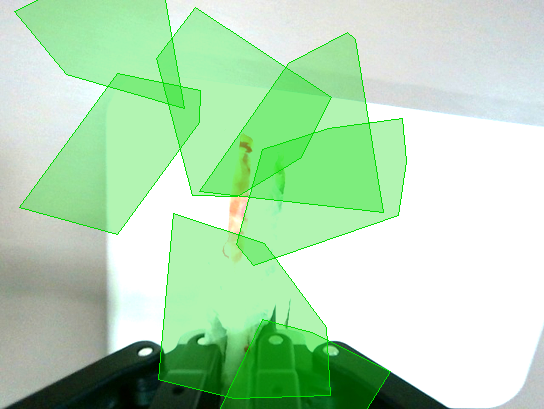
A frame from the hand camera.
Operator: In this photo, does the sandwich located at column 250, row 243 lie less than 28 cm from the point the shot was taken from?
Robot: yes
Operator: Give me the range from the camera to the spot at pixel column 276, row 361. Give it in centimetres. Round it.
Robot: around 10 cm
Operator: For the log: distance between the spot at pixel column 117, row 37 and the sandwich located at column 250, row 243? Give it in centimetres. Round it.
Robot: around 19 cm
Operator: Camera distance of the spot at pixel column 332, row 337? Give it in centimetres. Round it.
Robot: around 30 cm
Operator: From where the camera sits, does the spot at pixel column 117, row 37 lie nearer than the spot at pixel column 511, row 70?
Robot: yes
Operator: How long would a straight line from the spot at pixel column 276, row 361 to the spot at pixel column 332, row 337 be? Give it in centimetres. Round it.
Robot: around 21 cm
